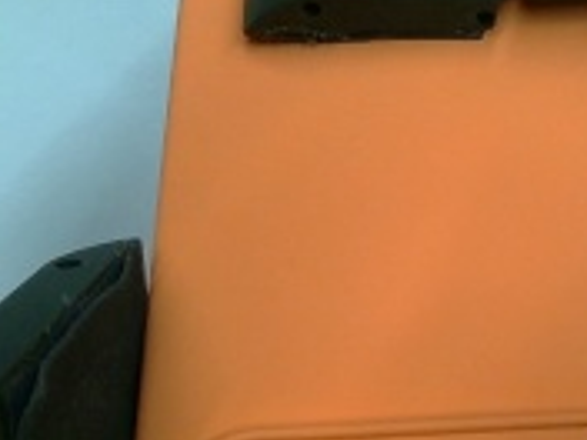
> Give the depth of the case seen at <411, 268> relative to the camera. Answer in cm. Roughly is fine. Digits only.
9
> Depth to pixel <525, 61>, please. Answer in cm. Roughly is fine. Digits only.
11
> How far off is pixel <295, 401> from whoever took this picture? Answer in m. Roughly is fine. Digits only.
0.09
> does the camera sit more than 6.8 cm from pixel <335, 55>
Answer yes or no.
yes
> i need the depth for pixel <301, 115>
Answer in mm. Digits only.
105
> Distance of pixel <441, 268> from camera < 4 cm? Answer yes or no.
no
